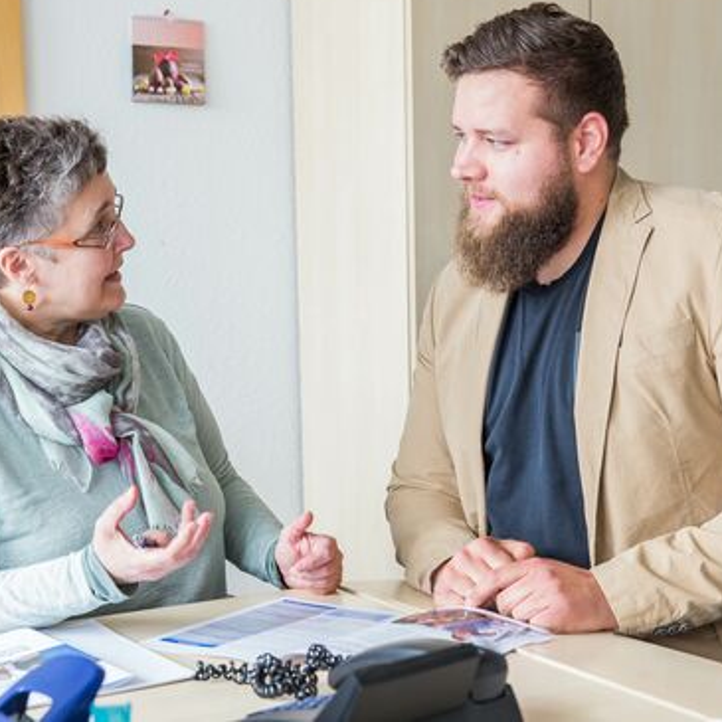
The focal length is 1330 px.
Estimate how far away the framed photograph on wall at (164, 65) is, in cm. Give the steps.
Endpoints: (168, 14), (168, 103)
Real size ~ 19.4 cm
Apparent size = 103 - 14 = 89 px
Distance from the camera = focal length * real size / apparent size = 1330 * 19.4 / 89 = 289.9 cm
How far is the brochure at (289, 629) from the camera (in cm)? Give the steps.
Endpoints: (161, 635), (392, 622)
Real size ~ 28.1 cm
Apparent size = sqrt((392 - 161)**2 + (635 - 622)**2) = 231 px
Distance from the camera = focal length * real size / apparent size = 1330 * 28.1 / 231 = 161.8 cm
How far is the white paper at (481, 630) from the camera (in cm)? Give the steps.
Endpoints: (396, 621), (550, 637)
Real size ~ 19.0 cm
Apparent size = sqrt((550 - 396)**2 + (637 - 621)**2) = 155 px
Distance from the camera = focal length * real size / apparent size = 1330 * 19.0 / 155 = 163.0 cm
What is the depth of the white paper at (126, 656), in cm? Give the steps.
Endpoints: (41, 631), (193, 673)
Real size ~ 18.3 cm
Apparent size = sqrt((193 - 41)**2 + (673 - 631)**2) = 158 px
Distance from the camera = focal length * real size / apparent size = 1330 * 18.3 / 158 = 154.0 cm
